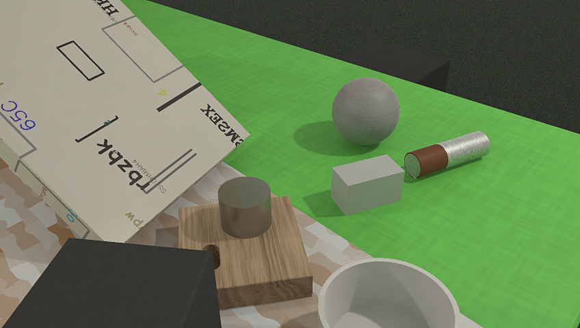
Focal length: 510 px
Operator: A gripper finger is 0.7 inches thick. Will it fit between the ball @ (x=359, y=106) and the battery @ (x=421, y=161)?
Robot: Yep
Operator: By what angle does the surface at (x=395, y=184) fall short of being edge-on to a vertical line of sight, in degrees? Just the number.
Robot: 0
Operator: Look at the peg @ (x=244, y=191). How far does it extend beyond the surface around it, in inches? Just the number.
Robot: 0.9
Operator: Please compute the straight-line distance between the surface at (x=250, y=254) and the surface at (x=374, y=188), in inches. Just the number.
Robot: 4.2
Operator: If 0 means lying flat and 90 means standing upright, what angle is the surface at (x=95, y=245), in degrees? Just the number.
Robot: 0
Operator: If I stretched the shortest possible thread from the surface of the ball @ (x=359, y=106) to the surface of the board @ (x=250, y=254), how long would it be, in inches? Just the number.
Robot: 3.7
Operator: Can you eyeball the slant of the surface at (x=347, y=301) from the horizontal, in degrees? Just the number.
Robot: 81
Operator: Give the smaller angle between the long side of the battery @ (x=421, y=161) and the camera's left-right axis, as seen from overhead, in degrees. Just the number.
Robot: 27
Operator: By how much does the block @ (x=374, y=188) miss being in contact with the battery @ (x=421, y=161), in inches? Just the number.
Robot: 0.9
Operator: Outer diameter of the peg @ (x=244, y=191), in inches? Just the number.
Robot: 1.3
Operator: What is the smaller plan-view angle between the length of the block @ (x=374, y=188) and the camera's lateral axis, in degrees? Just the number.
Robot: 22
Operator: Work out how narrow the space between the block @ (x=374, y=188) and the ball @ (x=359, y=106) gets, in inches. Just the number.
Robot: 1.4
